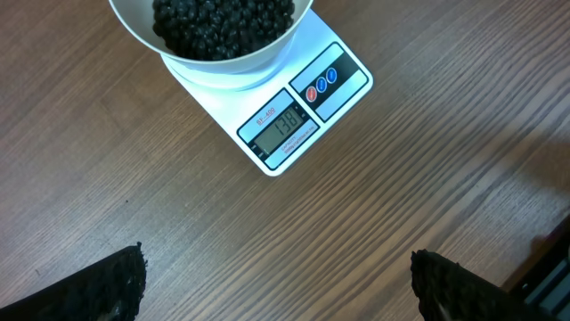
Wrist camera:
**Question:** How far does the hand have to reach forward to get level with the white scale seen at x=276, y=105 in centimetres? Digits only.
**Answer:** 21.7

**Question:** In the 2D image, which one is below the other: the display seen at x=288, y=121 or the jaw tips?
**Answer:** the jaw tips

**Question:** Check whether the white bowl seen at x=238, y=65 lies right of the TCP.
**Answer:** no

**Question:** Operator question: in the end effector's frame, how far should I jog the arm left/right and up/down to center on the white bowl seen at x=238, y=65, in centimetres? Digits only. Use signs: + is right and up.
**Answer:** -3.8, 4.0

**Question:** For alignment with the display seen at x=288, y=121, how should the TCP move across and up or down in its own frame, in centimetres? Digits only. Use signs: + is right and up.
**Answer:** 0.2, -2.1

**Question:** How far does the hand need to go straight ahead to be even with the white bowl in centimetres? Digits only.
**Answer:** 16.7

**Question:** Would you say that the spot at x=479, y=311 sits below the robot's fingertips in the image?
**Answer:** yes

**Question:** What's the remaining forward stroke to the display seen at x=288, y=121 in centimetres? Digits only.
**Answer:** 21.2

